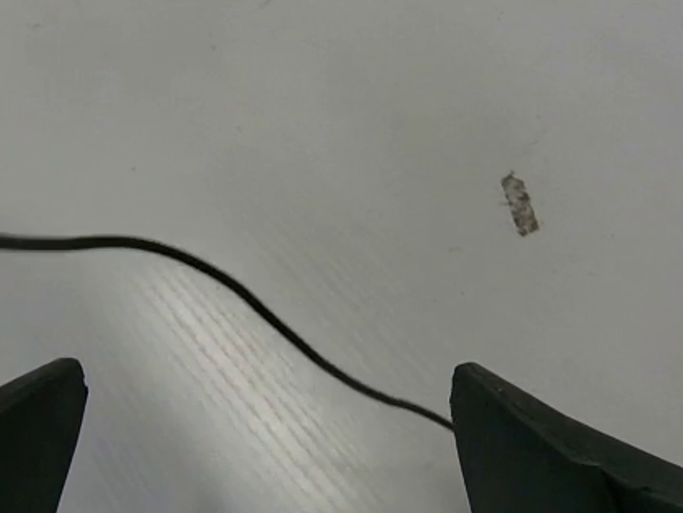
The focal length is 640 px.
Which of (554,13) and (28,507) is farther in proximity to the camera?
(554,13)

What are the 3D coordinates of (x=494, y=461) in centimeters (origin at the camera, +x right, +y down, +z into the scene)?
(2.8, 3.8, 11.8)

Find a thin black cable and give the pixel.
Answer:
(160,247)

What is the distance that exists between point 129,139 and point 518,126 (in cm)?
18.9

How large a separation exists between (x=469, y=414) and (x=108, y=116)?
0.26 meters

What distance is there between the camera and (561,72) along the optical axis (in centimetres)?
32.5

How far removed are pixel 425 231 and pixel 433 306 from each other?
3.6 cm

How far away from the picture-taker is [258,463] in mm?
248

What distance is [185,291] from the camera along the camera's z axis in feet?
0.92

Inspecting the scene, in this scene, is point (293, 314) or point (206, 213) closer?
point (293, 314)

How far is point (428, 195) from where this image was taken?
0.30 meters

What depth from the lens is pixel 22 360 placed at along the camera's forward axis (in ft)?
0.88

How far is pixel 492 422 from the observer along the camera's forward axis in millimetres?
120

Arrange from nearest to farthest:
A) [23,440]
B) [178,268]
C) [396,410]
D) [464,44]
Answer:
[23,440] < [396,410] < [178,268] < [464,44]

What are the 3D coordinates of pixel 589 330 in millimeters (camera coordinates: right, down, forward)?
(100, 31, 268)

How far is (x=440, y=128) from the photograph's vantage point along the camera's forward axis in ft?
1.03

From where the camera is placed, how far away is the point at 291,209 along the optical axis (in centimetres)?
29.7

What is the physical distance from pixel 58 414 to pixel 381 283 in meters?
0.17
